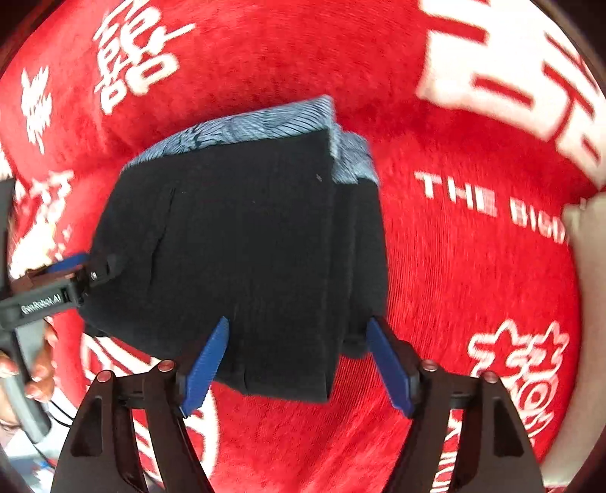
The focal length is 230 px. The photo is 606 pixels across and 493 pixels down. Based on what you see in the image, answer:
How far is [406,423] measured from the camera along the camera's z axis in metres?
0.132

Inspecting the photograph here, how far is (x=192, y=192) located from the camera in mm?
157

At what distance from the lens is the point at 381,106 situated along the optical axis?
0.542 feet

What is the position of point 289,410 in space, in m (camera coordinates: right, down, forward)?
(-0.008, 0.124, 0.159)

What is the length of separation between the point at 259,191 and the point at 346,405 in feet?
0.545

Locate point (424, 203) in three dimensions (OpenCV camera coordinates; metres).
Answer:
(0.111, -0.047, 0.181)

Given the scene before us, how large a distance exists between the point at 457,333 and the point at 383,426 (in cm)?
9.3

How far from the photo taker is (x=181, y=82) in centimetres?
15.2

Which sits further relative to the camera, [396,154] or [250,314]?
[396,154]

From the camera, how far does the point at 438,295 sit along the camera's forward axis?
6.22 inches

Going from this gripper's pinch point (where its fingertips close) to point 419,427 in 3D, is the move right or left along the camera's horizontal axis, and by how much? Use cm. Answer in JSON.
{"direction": "right", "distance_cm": 3.3}

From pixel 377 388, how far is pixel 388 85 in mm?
237

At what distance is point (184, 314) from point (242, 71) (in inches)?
7.63

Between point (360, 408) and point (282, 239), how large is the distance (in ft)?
0.449

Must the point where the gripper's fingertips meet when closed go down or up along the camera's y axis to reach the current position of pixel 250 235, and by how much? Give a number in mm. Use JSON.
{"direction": "up", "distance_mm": 49}

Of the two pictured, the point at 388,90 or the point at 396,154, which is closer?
the point at 388,90

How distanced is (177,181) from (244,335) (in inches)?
5.25

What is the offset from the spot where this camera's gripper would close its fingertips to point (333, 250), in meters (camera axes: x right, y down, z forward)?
(0.018, -0.040, 0.001)

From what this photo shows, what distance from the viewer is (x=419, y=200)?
0.600 ft

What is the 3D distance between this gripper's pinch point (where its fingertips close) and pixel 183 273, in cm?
8.1

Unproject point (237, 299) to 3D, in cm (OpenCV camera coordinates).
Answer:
(-3.5, 2.4, 12.5)

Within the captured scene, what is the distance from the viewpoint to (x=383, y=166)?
7.74 inches

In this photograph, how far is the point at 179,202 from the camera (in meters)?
0.156

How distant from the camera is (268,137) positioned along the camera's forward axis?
15.5cm

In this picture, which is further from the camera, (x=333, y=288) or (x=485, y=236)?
(x=485, y=236)
